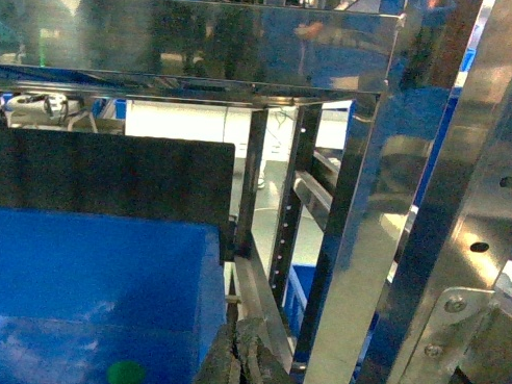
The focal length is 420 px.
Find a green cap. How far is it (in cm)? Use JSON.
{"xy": [127, 374], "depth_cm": 41.6}
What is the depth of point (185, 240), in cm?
54.3
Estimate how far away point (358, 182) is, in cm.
23.8
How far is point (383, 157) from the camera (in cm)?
23.0
